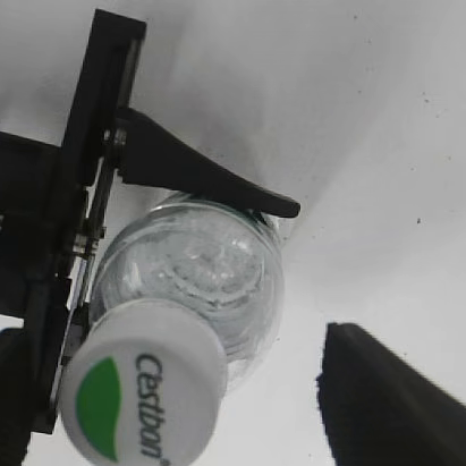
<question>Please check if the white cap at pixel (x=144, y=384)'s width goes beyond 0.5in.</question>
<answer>yes</answer>
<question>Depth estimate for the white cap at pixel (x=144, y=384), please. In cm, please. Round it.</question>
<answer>about 10cm</answer>
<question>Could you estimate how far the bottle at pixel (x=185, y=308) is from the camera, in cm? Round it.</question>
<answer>about 12cm</answer>
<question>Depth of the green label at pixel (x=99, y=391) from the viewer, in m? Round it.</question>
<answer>about 0.10m</answer>
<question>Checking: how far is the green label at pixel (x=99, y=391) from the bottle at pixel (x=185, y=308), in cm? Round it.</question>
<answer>about 3cm</answer>
